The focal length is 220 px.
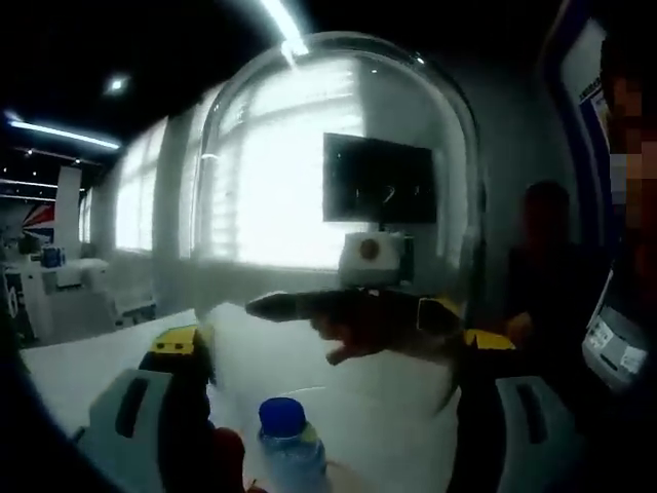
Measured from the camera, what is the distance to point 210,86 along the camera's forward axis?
1776 mm

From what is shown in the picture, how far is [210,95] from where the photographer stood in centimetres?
177.5

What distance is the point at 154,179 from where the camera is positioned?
1912 mm

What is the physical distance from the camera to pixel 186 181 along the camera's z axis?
1806 millimetres

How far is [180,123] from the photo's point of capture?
1.871m
